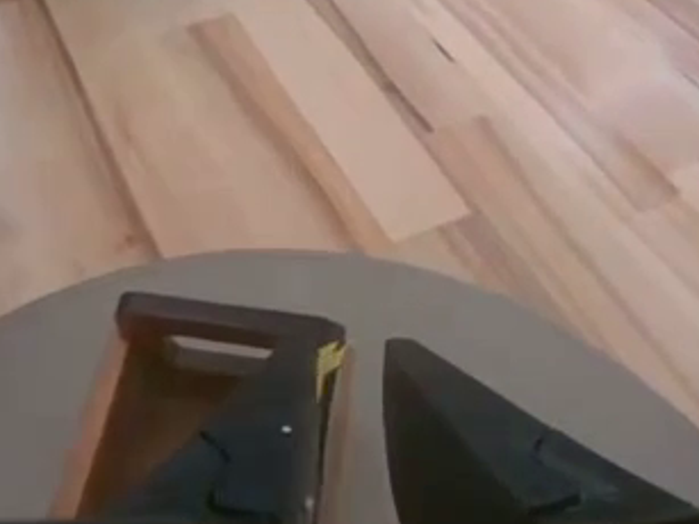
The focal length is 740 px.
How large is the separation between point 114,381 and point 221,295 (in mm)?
84

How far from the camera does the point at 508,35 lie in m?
0.414

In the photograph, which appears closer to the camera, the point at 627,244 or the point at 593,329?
the point at 593,329

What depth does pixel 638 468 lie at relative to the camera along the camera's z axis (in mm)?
274

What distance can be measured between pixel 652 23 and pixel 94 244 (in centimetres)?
33.1

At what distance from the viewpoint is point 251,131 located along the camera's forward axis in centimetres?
35.4

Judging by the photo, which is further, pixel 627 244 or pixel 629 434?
pixel 627 244

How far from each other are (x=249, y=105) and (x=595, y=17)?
209 millimetres

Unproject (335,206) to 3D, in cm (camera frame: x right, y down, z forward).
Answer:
(-0.7, -2.5, 33.3)

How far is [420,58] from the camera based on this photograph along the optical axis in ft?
1.300

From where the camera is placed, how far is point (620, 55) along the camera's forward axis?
411mm

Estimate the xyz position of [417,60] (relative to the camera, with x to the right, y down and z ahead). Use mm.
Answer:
(35, -107, 395)

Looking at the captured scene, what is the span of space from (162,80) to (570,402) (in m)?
0.244

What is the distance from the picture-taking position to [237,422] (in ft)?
0.249

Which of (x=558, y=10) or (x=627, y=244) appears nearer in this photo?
(x=627, y=244)

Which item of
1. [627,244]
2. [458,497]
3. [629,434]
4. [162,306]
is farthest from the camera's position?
[627,244]

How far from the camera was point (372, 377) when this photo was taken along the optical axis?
11.19 inches

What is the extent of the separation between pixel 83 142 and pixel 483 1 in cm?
24.1

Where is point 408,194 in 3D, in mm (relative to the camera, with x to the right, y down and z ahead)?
(26, -31, 340)

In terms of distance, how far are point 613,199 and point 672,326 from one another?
6.7cm

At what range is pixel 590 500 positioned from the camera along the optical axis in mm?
64

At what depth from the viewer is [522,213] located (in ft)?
1.114

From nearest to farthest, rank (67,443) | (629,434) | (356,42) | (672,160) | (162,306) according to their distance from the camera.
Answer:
(162,306) < (67,443) < (629,434) < (672,160) < (356,42)
